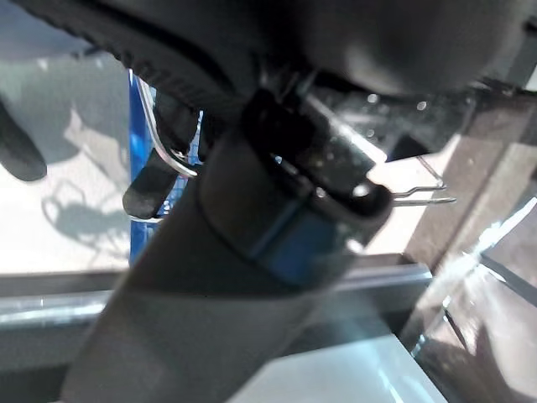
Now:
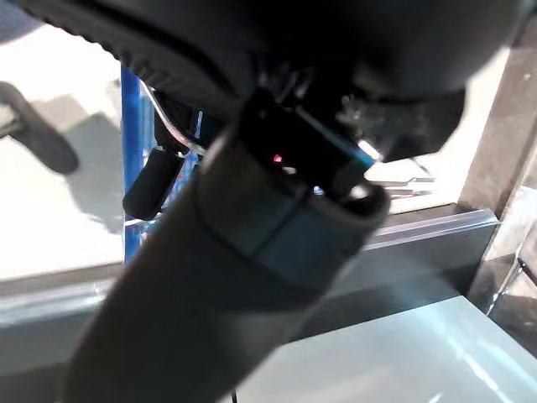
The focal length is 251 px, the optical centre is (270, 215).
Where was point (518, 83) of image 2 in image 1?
[463, 166]
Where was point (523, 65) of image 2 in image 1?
[469, 152]
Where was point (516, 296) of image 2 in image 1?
[439, 341]
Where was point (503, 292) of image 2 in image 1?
[429, 336]
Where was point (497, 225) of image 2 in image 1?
[430, 279]
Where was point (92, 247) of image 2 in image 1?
[47, 256]
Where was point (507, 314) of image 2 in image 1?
[429, 355]
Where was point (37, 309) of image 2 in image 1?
out of view
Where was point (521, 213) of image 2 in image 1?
[451, 271]
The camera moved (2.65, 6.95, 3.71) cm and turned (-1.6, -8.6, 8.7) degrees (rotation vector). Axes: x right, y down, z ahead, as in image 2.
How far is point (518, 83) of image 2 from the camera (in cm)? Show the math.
In image 1: (463, 166)
Lens distortion: too large to triangulate
Depth by eye ≈ 59.3 cm
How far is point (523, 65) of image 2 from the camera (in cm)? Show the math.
In image 1: (469, 152)
Lens distortion: too large to triangulate
Depth by eye ≈ 57.5 cm
